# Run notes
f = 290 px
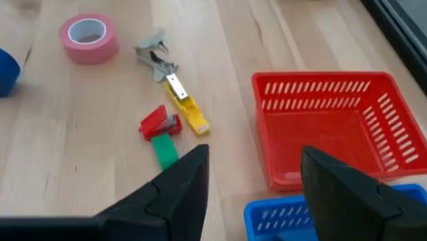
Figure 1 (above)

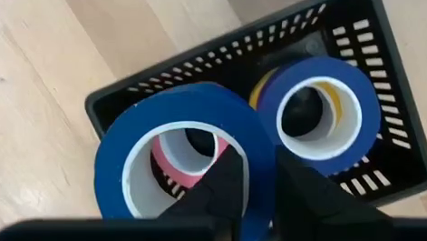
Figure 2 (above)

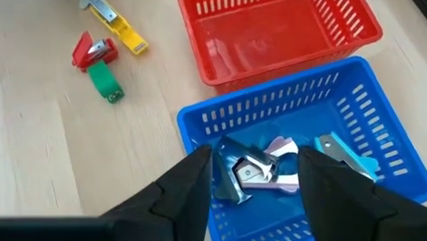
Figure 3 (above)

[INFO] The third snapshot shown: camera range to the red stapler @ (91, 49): 27.4 cm
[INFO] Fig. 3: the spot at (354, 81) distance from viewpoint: 23.5 cm
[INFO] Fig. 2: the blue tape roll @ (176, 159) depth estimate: 12.2 cm
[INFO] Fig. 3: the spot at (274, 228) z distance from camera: 23.8 cm
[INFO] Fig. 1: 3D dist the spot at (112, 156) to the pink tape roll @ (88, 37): 16.3 cm
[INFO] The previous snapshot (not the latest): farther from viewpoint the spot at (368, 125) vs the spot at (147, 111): The spot at (368, 125)
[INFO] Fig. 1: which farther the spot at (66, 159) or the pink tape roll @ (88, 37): The pink tape roll @ (88, 37)
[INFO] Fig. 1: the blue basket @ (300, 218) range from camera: 24.7 cm
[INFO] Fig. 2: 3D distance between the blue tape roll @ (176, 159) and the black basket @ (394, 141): 12.4 cm
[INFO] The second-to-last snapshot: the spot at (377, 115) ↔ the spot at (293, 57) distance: 6.7 cm
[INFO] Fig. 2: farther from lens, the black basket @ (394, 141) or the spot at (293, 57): The spot at (293, 57)
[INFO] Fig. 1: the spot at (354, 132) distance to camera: 32.3 cm
